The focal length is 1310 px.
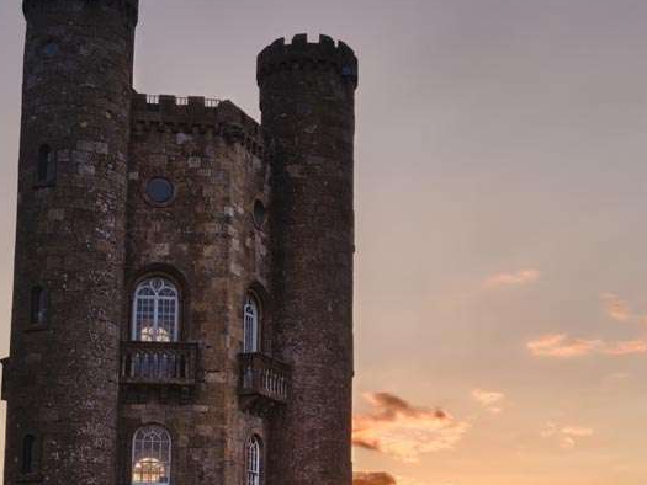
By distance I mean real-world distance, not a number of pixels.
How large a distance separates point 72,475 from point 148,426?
3.92 meters

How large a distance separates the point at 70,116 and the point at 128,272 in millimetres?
5987

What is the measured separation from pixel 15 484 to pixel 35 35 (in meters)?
16.3

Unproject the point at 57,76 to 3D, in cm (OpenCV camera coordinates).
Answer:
(-951, -592, 4778)

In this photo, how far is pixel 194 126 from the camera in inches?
1985

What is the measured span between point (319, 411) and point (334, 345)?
9.18 ft

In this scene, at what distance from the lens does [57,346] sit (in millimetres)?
45491

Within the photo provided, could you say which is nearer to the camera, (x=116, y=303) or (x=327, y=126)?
(x=116, y=303)

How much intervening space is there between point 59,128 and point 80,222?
3.52m

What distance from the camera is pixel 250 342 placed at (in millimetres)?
51436

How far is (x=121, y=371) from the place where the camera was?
47.1m

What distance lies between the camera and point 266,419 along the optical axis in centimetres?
5165

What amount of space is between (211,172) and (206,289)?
4.57 metres

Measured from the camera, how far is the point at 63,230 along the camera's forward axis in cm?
4644

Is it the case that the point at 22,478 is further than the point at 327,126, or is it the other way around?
the point at 327,126

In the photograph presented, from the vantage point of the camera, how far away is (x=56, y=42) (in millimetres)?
48266

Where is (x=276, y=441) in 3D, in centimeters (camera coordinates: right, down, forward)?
(-185, 784, 5169)

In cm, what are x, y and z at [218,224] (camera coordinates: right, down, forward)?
(-393, -66, 4964)

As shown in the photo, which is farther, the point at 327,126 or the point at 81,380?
the point at 327,126

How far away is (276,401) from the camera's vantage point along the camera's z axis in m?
50.7

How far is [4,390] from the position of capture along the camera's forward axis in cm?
4780
